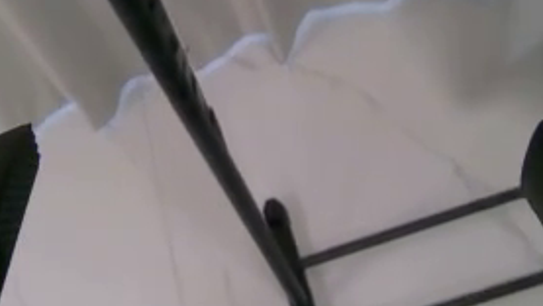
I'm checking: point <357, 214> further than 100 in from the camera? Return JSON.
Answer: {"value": false}
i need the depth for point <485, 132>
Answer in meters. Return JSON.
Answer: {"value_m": 1.12}
